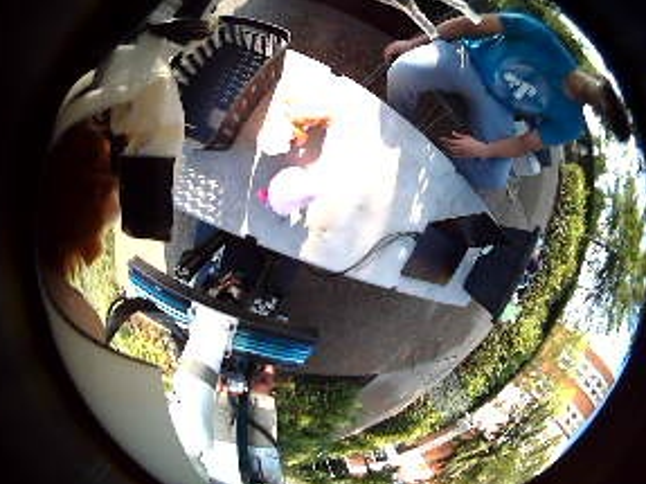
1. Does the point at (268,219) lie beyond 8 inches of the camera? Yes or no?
yes
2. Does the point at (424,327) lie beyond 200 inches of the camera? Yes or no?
no
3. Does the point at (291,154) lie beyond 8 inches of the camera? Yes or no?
yes
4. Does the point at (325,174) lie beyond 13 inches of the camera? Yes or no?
yes
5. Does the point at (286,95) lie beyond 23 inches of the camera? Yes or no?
no
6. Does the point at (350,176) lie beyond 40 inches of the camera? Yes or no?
no
